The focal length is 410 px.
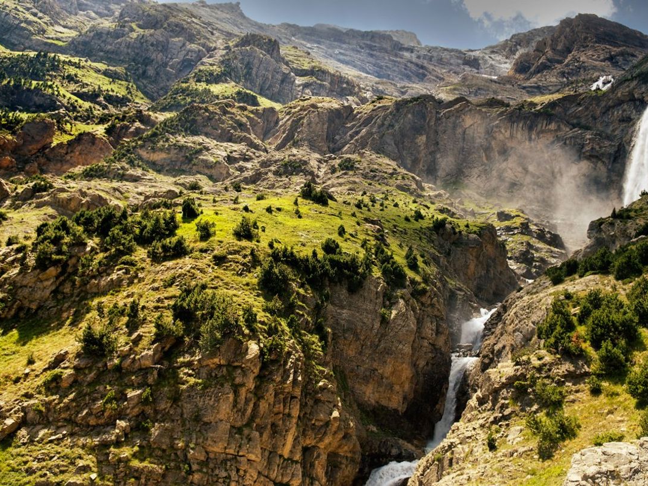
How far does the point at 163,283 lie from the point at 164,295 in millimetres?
2101

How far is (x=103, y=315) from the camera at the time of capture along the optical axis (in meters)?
41.6

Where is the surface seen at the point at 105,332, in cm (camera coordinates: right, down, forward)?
(-1994, 821, 3821)

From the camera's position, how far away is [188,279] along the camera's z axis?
46.6 m

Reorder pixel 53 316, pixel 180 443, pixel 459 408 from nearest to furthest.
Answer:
pixel 180 443, pixel 53 316, pixel 459 408

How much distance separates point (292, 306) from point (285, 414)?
13.2 meters

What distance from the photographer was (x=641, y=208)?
72944 mm

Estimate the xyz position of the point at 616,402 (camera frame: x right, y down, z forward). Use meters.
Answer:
(21.04, 11.46, 29.13)

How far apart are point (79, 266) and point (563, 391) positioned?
49654 millimetres

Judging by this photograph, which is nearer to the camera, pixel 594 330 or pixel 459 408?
pixel 594 330

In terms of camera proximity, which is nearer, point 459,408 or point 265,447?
point 265,447

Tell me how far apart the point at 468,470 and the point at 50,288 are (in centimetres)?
4435

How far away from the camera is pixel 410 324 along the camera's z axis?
201 feet

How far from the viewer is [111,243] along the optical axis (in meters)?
50.8

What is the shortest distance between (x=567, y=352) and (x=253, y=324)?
29.7 meters

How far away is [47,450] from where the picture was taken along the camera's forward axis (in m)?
31.7

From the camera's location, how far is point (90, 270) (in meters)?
46.8

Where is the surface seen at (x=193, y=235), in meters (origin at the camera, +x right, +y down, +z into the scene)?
(-17.54, -0.94, 55.97)

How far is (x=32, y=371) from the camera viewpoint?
36339mm

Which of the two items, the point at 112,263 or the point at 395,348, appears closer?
the point at 112,263

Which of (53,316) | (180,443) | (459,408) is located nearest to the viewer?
(180,443)

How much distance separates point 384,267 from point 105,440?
147 feet

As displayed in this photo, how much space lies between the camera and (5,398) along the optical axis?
3378 cm
